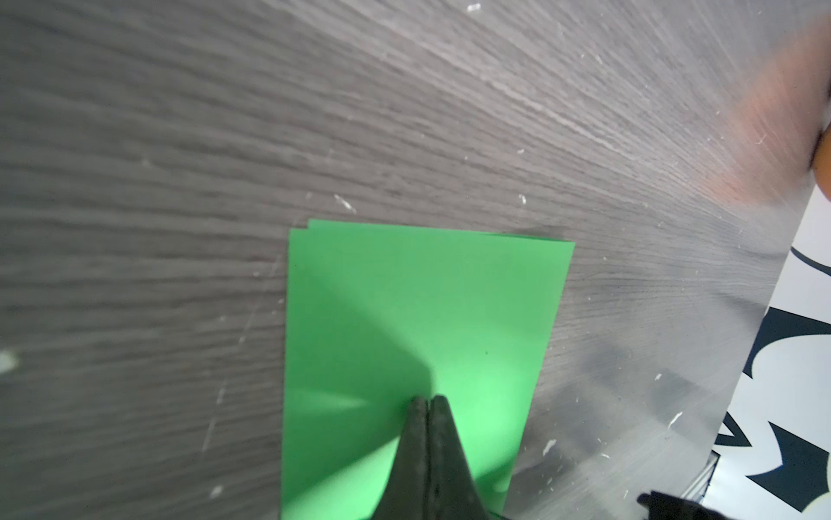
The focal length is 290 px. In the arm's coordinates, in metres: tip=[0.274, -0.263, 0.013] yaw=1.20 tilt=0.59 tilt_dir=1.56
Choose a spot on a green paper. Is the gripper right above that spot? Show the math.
Green paper: at (422, 311)
Going straight down, the gripper lands at: (416, 409)
Gap right in the picture ≈ 0.001 m
Gap up in the picture ≈ 0.034 m
Picture right, in the arm's axes = (cos(yaw), sin(yaw)) = (cos(1.20), sin(1.20)) = (0.362, 0.932)
Picture up, in the arm's axes = (-sin(yaw), cos(yaw)) = (-0.932, 0.362)
Move = gap right × picture right + gap up × picture up = 0.001 × (0.362, 0.932) + 0.034 × (-0.932, 0.362) = (-0.031, 0.013) m
Target = tip + move = (0.274, -0.263) + (-0.031, 0.013) = (0.243, -0.250) m
Distance to move = √((-0.031)² + 0.013²) = 0.034 m
Lined up (within 0.02 m)? 0.034 ≥ 0.02, so no
